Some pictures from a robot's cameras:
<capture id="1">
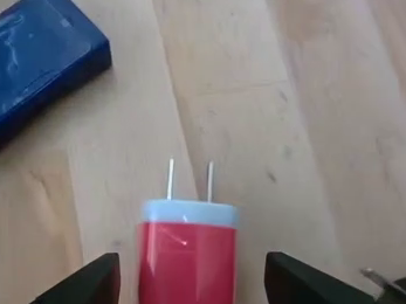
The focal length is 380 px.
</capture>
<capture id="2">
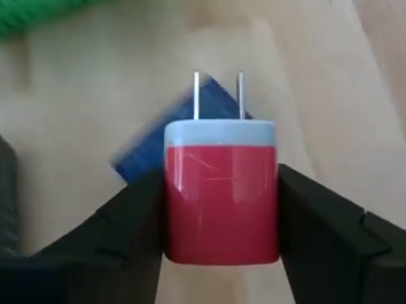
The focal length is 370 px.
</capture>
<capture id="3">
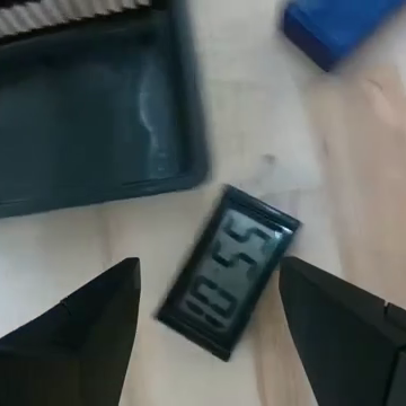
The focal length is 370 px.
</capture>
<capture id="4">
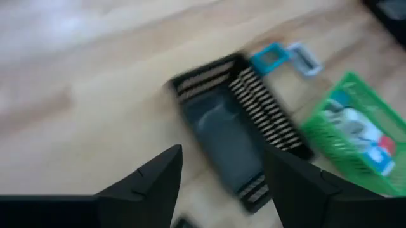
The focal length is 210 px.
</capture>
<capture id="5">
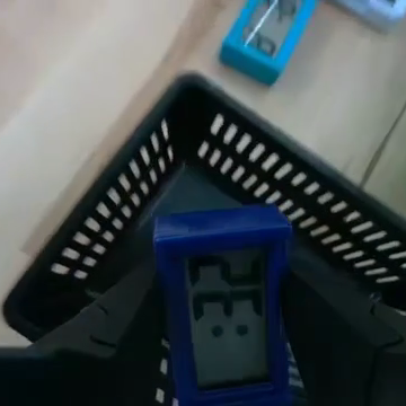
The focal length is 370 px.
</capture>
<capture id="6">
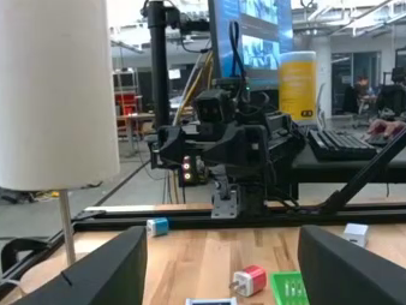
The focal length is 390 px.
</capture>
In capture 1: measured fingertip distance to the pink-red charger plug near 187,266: 1.0 cm
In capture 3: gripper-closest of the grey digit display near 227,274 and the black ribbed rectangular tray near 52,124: the grey digit display
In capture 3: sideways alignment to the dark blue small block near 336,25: 5.4 cm right
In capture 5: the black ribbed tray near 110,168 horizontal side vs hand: left
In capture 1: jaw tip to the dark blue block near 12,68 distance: 8.9 cm
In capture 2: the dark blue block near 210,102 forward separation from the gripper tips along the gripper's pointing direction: 6.3 cm
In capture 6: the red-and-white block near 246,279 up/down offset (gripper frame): 25.0 cm down
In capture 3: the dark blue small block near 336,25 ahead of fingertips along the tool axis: 6.7 cm
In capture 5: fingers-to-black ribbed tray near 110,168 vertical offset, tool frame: 2.3 cm up
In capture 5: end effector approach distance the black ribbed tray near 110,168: 3.2 cm
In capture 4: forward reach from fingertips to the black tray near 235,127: 15.3 cm
